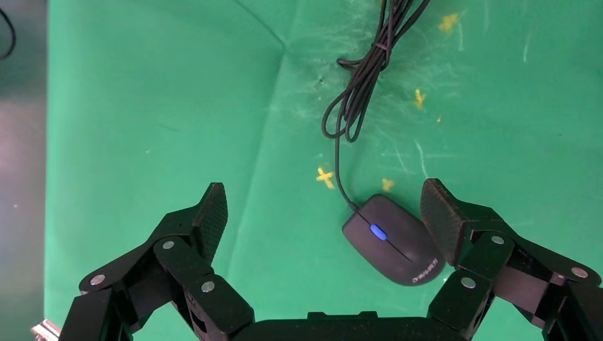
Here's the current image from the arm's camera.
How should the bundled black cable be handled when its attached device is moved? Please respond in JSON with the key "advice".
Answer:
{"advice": "Move slowly, leave some slack, and avoid pulling on the cable or snagging it."}
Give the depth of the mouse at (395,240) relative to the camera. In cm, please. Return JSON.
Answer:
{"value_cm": 27.9}
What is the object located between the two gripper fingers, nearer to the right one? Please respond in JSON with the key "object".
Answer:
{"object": "black computer mouse with a blue scroll wheel"}
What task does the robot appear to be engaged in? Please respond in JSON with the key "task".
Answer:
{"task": "positioning the open gripper to pick up a computer mouse"}
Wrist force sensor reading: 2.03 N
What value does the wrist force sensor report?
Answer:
The wrist force sensor reports 2.03 N.
